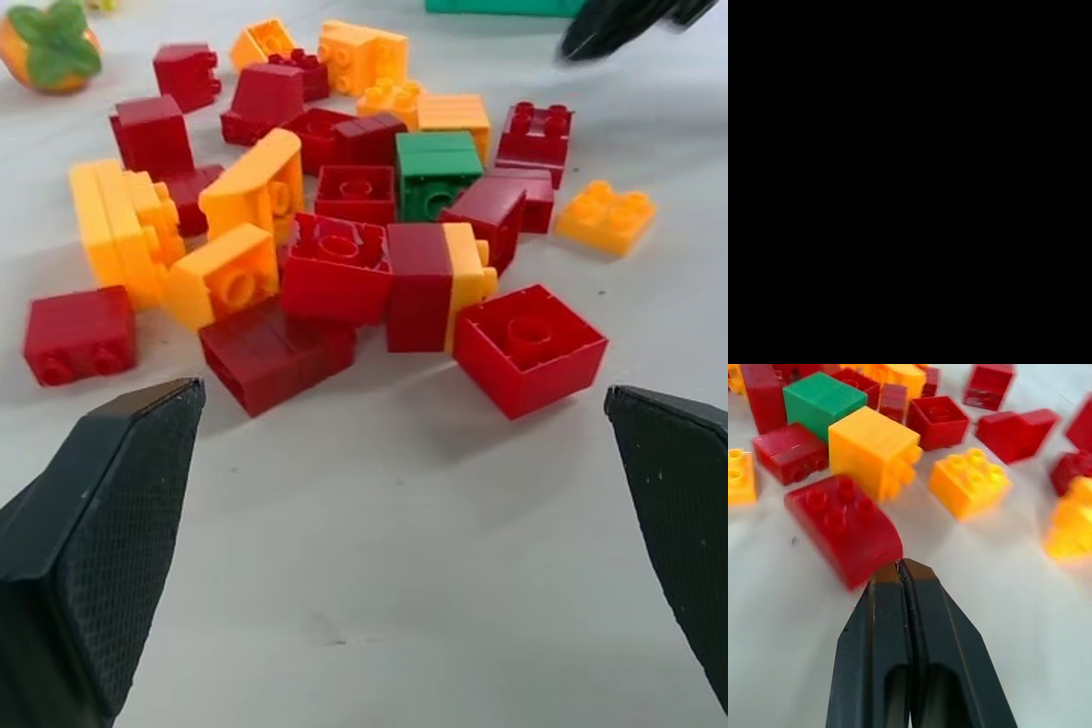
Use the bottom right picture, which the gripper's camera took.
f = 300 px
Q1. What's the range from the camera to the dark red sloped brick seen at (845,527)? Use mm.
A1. approx. 126 millimetres

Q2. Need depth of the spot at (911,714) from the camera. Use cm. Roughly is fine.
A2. approx. 6 centimetres

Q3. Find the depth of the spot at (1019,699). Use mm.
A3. approx. 117 millimetres

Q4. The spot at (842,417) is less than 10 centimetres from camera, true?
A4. no

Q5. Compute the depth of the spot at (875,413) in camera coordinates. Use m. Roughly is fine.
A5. approx. 0.16 metres

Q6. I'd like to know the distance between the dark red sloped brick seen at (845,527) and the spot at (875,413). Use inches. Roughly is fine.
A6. approx. 3 inches

